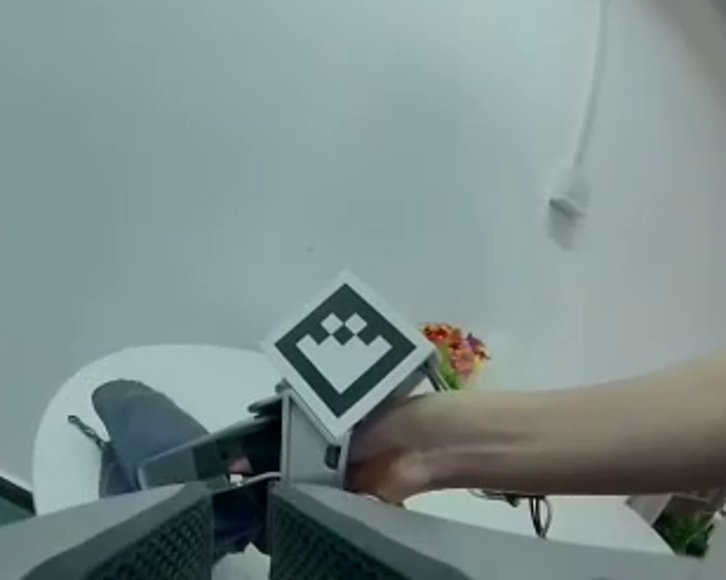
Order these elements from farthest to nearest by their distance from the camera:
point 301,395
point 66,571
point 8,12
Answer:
point 8,12 > point 301,395 > point 66,571

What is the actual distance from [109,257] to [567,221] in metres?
1.057

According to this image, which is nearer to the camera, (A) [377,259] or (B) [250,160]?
(B) [250,160]

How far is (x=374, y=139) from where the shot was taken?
28.09 inches

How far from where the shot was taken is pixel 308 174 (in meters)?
0.687

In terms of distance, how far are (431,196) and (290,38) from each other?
42.9 centimetres

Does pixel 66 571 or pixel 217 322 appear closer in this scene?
pixel 66 571

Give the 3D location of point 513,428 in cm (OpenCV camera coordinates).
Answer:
(8.1, 6.9, 18.3)

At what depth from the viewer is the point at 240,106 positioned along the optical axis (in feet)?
2.054

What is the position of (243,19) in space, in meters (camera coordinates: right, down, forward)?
(-0.201, -0.552, 0.597)

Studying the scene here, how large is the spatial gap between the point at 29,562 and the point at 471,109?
2.962 ft

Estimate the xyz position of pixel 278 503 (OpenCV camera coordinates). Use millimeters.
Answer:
(-22, 65, 96)

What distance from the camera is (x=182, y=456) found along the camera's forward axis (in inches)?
6.76

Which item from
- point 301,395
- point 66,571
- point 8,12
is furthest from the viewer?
point 8,12

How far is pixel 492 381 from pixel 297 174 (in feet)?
2.196

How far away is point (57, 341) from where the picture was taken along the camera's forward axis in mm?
582

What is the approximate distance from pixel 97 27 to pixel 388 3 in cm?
61.5

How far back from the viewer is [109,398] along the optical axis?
218mm

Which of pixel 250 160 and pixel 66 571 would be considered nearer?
pixel 66 571

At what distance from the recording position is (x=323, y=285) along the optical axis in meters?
0.733

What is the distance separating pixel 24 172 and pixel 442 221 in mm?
908

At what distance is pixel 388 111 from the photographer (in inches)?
28.04

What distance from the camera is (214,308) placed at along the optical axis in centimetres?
67.5
